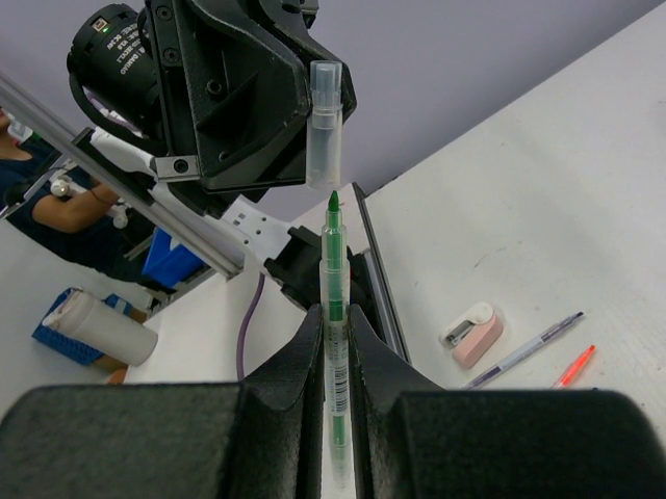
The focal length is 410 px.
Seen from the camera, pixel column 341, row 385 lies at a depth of 0.135 m.
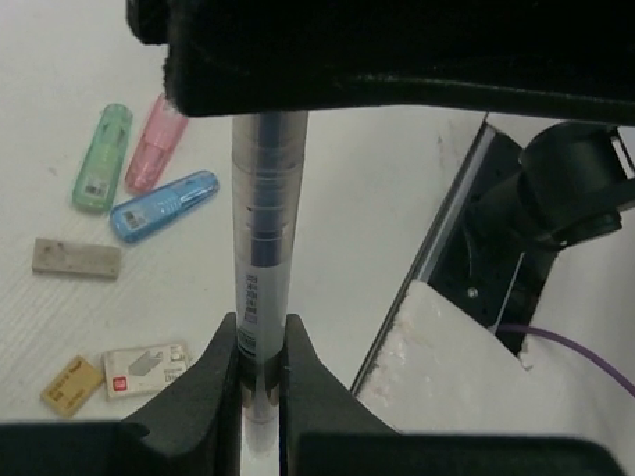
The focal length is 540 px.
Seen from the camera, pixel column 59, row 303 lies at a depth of 0.342 m.
